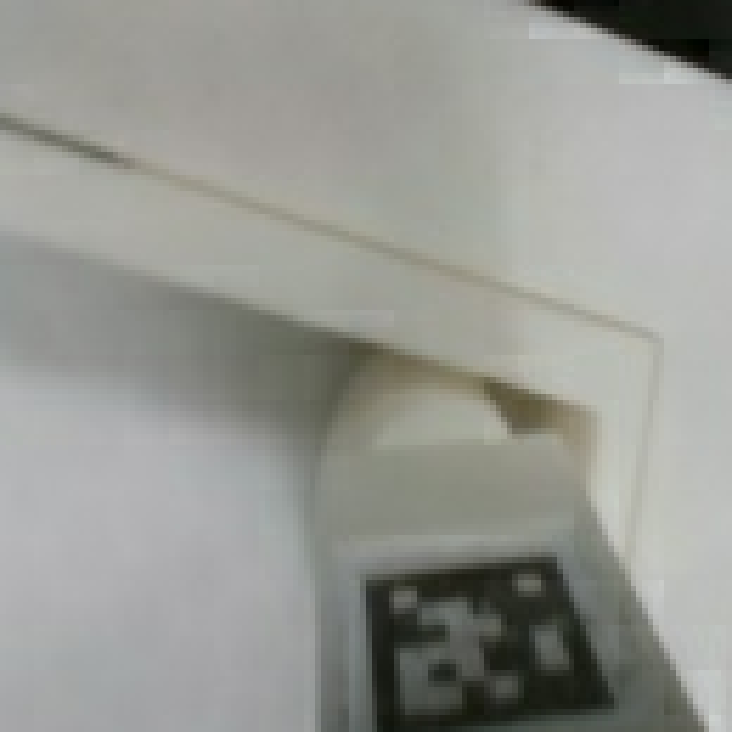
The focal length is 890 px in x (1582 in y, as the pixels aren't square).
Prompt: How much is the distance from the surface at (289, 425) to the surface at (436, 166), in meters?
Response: ~0.040 m

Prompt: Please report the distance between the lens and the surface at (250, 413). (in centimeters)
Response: The surface at (250, 413) sits about 13.8 cm away.

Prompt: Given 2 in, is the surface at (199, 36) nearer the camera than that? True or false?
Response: false

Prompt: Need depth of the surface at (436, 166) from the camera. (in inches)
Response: The depth is 4.4 in.

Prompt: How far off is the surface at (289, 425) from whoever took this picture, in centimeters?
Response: It's about 13.9 cm away.

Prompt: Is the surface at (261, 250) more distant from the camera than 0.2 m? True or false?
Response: false

